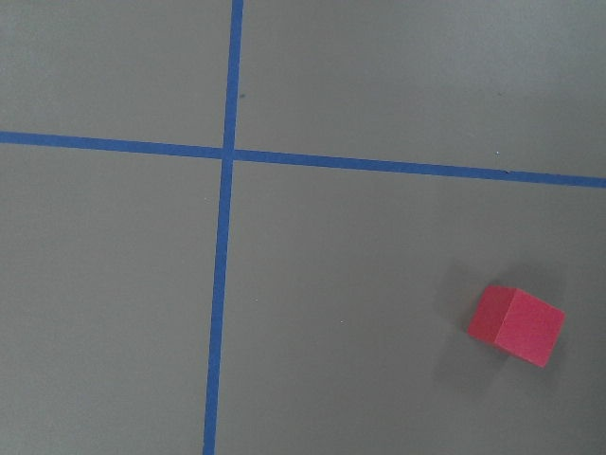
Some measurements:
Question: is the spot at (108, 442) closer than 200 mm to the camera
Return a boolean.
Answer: false

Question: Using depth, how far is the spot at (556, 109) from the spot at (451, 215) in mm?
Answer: 155 mm

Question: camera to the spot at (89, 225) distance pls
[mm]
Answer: 387 mm

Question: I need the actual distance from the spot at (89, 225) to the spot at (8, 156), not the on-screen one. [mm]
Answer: 92 mm

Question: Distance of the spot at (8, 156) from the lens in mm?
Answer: 384 mm

